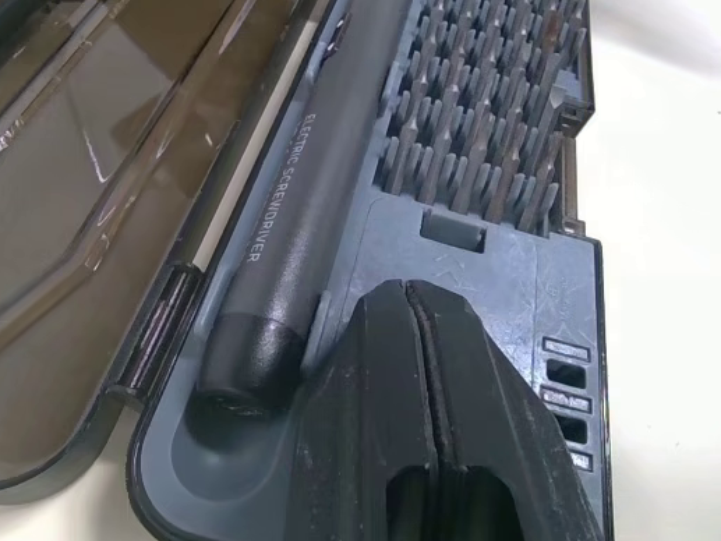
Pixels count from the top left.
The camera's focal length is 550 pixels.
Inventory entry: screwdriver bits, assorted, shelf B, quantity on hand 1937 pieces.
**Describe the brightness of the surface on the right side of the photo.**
The surface on the right is very bright and looks almost white.

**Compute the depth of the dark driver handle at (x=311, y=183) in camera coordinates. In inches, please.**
Approximately 4 inches.

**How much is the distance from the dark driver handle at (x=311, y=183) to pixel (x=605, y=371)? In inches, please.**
~3 inches

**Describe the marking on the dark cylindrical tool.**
It has light-coloured capital lettering printed along its length.

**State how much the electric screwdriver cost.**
Can't tell from the photo.

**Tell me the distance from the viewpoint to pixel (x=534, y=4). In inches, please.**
It's about 7 inches away.

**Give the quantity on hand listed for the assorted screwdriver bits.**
The quantity on hand is 1937 pieces.

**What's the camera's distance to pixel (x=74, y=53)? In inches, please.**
6 inches from the camera.

